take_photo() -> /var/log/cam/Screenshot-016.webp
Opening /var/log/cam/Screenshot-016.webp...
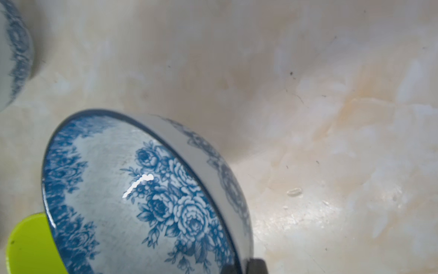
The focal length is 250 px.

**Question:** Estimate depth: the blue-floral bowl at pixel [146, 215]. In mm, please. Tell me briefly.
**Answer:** Approximately 157 millimeters.

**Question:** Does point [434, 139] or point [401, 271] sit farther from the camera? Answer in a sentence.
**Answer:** Point [401, 271] is further.

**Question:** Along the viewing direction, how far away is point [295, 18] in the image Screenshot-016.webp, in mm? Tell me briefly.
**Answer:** 158 millimeters or so.

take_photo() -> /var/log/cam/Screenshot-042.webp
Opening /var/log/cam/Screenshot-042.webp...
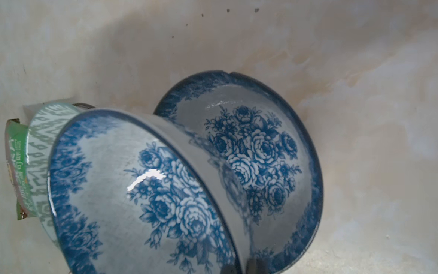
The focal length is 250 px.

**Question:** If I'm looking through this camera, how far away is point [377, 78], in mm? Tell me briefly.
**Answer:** Roughly 146 millimeters.

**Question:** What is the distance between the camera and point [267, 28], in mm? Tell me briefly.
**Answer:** 173 millimeters or so.

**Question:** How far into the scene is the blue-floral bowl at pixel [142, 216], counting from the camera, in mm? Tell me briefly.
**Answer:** Close to 155 millimeters.

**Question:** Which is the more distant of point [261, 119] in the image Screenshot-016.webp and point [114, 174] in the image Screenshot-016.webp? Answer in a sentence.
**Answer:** That would be point [261, 119] in the image Screenshot-016.webp.

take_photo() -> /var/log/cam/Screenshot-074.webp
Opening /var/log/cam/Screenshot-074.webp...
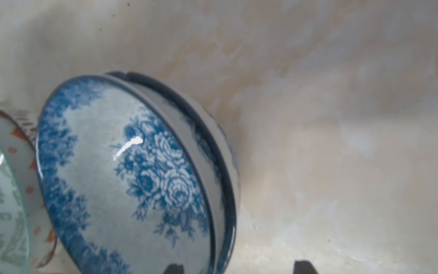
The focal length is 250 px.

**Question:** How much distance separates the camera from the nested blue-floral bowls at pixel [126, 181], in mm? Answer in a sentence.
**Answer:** I'd estimate 174 millimeters.

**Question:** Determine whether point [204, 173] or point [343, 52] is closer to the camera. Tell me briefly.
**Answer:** Point [204, 173].

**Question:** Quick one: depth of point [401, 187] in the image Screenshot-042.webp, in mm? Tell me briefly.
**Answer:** Estimated at 154 millimeters.

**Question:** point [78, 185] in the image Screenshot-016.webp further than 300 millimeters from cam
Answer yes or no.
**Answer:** no

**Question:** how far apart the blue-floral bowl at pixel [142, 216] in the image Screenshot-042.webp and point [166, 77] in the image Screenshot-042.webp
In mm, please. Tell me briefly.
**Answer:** About 120 millimeters, straight-line.

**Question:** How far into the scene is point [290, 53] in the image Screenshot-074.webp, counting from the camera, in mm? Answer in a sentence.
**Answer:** That's 136 millimeters.

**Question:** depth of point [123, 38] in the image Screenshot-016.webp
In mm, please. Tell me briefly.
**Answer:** Maybe 199 millimeters.

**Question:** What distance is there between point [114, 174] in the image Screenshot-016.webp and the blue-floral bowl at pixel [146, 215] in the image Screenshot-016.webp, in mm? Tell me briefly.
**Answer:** ~31 millimeters

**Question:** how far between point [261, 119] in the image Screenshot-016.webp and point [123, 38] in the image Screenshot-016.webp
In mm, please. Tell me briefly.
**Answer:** roughly 123 millimeters

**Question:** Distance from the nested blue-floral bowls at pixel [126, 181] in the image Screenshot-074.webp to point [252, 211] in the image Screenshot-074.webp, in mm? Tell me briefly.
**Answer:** Best guess: 86 millimeters.

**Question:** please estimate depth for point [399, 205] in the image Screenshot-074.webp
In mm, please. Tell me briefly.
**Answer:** Looks like 130 millimeters.

